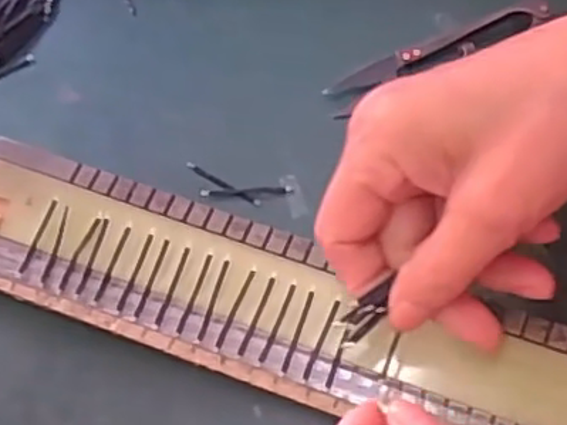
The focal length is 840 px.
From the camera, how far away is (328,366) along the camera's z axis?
300 mm

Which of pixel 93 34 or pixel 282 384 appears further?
pixel 93 34

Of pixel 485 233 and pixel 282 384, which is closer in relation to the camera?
pixel 485 233

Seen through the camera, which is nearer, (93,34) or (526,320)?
(526,320)

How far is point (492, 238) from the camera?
9.74 inches

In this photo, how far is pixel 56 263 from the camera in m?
0.335

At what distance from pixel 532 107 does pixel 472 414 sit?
4.33 inches

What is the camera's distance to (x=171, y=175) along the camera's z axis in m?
0.362

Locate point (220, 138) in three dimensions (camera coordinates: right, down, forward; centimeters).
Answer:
(-2.6, -3.1, 36.3)

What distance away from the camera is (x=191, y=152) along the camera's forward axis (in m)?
0.362

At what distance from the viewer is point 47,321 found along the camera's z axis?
1.098 ft

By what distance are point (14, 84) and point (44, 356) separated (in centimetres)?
12.9

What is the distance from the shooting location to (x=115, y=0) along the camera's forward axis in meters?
0.407

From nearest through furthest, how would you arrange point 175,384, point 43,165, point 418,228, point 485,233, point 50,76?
point 485,233
point 418,228
point 175,384
point 43,165
point 50,76

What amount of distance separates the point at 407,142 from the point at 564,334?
0.096 meters

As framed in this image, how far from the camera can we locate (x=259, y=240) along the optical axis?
1.072ft

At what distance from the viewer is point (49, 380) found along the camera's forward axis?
0.324 metres

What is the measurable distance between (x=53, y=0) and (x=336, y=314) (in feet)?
0.686

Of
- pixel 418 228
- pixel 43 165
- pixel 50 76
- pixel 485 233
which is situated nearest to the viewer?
pixel 485 233

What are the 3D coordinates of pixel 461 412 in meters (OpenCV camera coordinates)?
(0.062, 0.070, 0.284)

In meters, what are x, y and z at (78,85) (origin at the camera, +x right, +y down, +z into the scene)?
(-0.088, -0.054, 0.386)

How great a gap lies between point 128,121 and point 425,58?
130 mm
